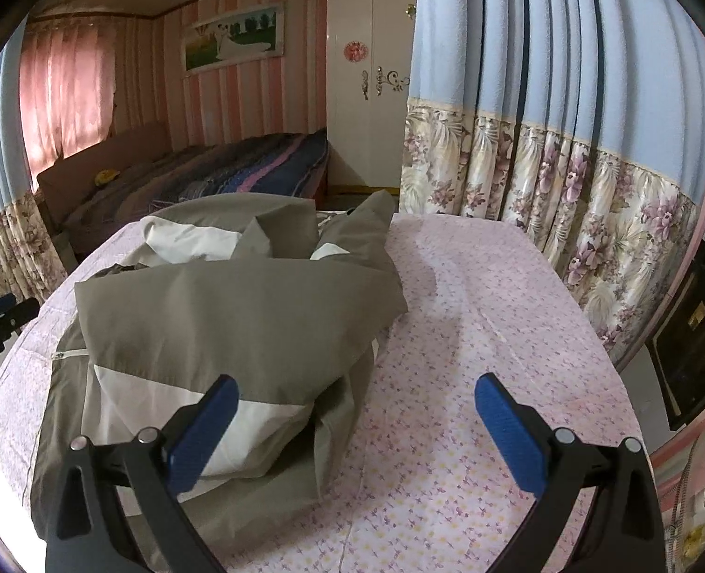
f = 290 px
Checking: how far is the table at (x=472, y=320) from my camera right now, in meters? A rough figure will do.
0.33 meters
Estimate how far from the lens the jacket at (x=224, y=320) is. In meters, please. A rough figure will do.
0.18 meters
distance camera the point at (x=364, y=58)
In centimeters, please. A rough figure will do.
192 centimeters
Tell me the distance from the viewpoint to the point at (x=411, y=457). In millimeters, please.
203 millimeters
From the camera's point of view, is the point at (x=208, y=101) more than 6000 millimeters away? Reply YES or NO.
NO
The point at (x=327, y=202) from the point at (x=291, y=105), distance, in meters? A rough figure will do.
1.35 meters
